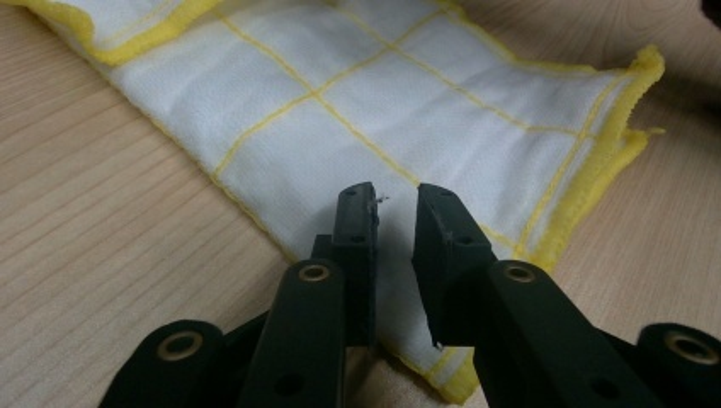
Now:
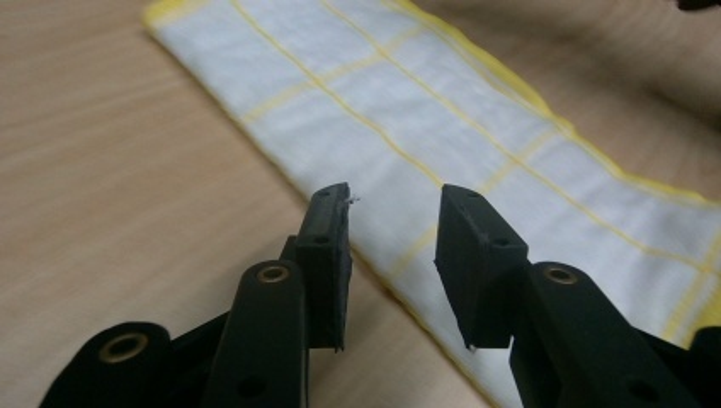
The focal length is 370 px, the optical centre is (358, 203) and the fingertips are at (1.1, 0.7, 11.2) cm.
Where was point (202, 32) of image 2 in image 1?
out of view
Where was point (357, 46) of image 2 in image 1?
out of view
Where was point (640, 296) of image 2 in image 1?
[515, 173]
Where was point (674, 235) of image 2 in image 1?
[556, 107]
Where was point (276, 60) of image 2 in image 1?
out of view
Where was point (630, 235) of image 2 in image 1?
[513, 115]
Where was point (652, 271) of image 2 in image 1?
[530, 147]
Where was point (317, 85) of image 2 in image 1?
out of view
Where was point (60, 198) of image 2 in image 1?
out of view
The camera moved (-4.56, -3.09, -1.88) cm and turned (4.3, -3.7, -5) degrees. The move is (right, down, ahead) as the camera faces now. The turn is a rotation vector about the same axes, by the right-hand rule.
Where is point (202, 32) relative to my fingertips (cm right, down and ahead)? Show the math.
In image 1: out of view, so can't triangulate
Depth ~ 18.3 cm
Right of the camera ~ -7.8 cm
Down from the camera ~ -8.6 cm
Offset = (right, down, depth) - fingertips = (-7.8, -8.6, 18.3) - (1.1, 0.7, 11.2) = (-8.9, -9.3, 7.1) cm
Would the fingertips close on that exact spot? no
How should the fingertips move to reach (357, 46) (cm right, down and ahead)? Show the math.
In image 1: out of view, so can't triangulate
Depth ~ 19.9 cm
Right of the camera = (x - centre x) * depth / focal length = (357 - 358) * 19.9 / 370 = -0.1 cm
Down from the camera = (y - centre y) * depth / focal length = (46 - 203) * 19.9 / 370 = -8.4 cm
Offset = (right, down, depth) - fingertips = (-0.1, -8.4, 19.9) - (1.1, 0.7, 11.2) = (-1.2, -9.1, 8.7) cm
Would the fingertips close on that exact spot? no
